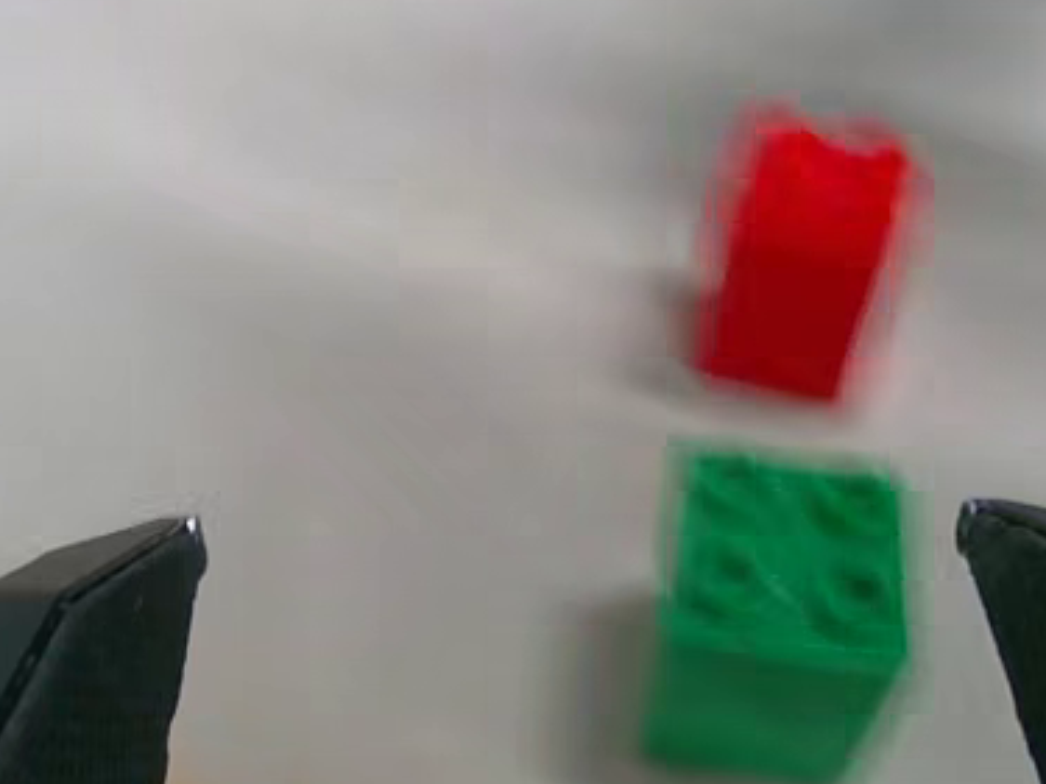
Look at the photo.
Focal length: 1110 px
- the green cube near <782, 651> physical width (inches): 1.1
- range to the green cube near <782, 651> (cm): 12.9
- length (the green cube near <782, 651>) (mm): 42
